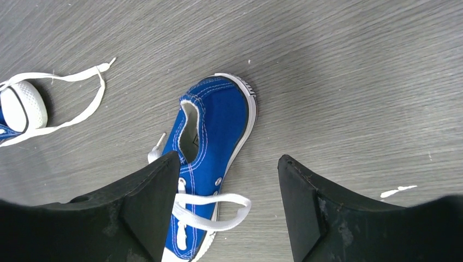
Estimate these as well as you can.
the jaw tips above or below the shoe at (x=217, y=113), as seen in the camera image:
below
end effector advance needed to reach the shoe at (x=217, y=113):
39 mm
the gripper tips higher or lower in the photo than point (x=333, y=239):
higher
